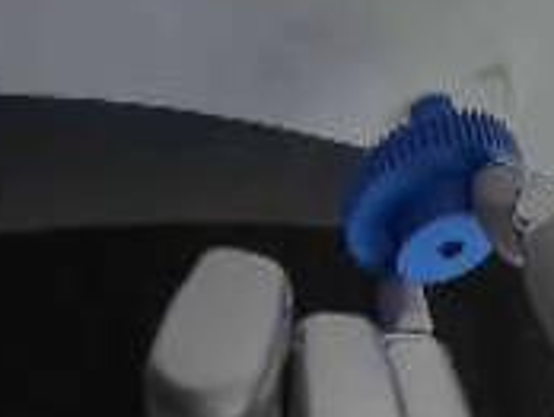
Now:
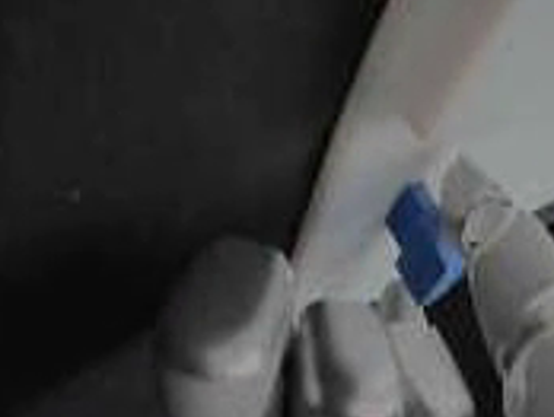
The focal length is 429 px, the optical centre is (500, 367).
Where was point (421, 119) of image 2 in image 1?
moved
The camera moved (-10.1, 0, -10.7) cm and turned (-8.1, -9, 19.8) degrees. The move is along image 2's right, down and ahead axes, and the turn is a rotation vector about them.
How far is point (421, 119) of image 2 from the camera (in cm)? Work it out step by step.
In image 1: it moved, so can't triangulate
Estimated depth ≈ 7.2 cm
